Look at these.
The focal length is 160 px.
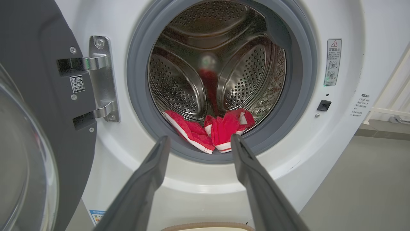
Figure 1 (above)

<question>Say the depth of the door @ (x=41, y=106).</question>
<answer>16.0 cm</answer>
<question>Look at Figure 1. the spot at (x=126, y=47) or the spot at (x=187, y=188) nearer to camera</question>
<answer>the spot at (x=126, y=47)</answer>
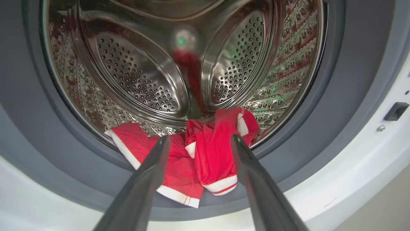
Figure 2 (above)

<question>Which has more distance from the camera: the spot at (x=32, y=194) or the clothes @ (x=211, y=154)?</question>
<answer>the clothes @ (x=211, y=154)</answer>
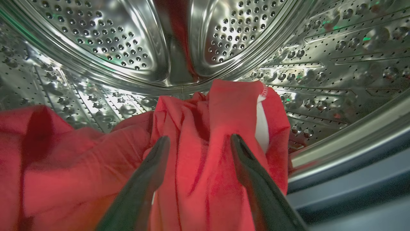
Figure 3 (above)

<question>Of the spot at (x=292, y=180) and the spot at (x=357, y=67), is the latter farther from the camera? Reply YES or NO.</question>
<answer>YES</answer>
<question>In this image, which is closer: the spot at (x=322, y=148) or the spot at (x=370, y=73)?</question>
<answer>the spot at (x=322, y=148)</answer>
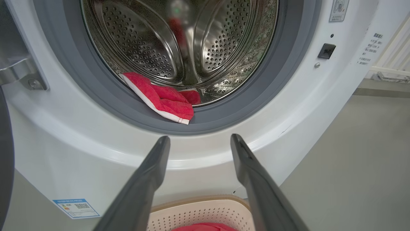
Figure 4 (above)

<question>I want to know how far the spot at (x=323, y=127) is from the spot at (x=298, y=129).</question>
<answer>6.2 cm</answer>
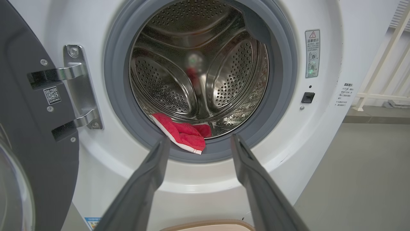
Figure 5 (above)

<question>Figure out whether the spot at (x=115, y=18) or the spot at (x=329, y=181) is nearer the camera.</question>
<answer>the spot at (x=115, y=18)</answer>
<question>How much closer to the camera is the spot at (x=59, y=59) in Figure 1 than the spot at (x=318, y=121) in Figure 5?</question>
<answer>14.5 cm</answer>
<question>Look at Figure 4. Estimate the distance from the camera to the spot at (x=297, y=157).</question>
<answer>37.4 cm</answer>
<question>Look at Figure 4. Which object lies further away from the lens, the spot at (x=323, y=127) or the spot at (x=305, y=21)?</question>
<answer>the spot at (x=323, y=127)</answer>
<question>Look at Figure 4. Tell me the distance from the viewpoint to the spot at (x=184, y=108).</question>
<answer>29.0 cm</answer>
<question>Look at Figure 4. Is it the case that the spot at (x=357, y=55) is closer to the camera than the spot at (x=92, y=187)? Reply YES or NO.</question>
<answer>YES</answer>
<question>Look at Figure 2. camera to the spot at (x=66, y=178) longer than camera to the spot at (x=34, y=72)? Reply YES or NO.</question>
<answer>YES</answer>
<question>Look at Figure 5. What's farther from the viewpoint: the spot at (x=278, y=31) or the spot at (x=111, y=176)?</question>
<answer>the spot at (x=111, y=176)</answer>
